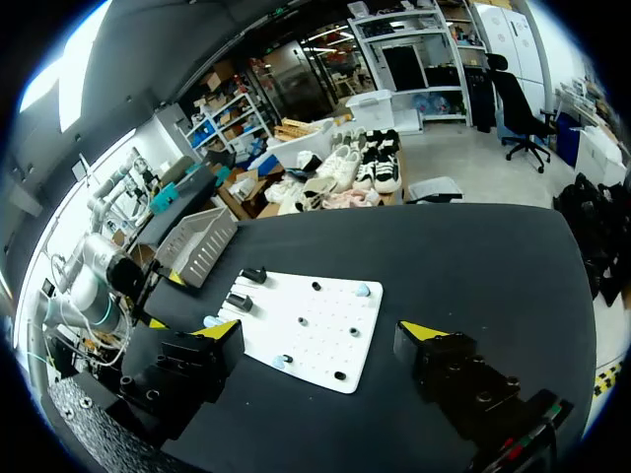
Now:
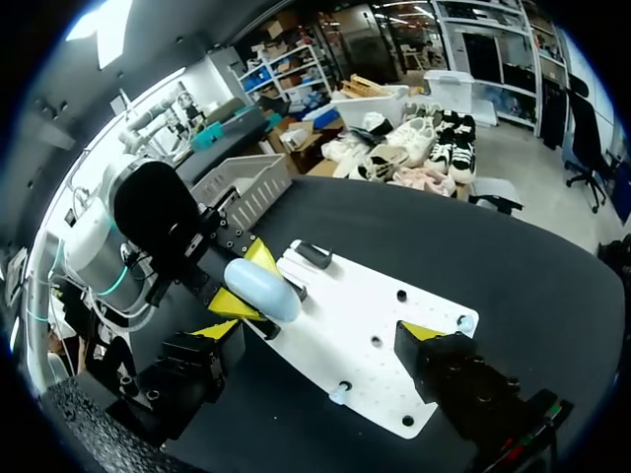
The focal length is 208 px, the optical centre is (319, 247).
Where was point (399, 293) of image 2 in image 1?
[313, 284]
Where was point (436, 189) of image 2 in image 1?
[360, 204]
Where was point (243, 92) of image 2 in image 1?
[191, 148]
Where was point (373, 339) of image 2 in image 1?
[300, 320]
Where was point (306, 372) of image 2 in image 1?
[260, 359]
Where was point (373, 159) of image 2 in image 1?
[305, 193]
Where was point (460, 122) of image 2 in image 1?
[383, 138]
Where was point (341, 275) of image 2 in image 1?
[276, 284]
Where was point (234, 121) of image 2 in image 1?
[186, 181]
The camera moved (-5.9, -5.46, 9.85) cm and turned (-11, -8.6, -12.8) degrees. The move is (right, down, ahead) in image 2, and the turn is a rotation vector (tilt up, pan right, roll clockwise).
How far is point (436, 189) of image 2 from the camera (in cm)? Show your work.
In image 1: (360, 204)
Lens distortion: too large to triangulate
Estimated depth ≈ 53.4 cm
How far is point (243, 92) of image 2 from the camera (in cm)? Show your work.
In image 1: (191, 148)
Lens distortion: too large to triangulate
Estimated depth ≈ 362.6 cm
